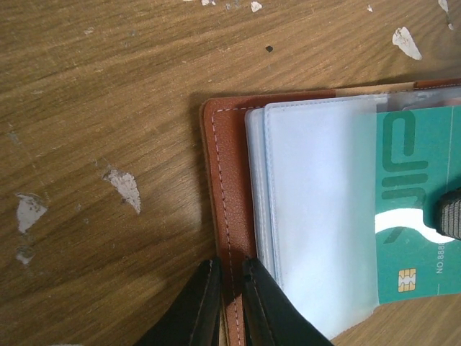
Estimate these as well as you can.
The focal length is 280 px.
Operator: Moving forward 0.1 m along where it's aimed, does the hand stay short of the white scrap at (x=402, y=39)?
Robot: no
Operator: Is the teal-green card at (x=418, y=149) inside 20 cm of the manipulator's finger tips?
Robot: yes
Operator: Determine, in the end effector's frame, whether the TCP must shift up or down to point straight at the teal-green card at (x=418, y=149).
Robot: up
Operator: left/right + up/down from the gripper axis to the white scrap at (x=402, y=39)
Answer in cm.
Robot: 7.7 to the right, 7.3 up
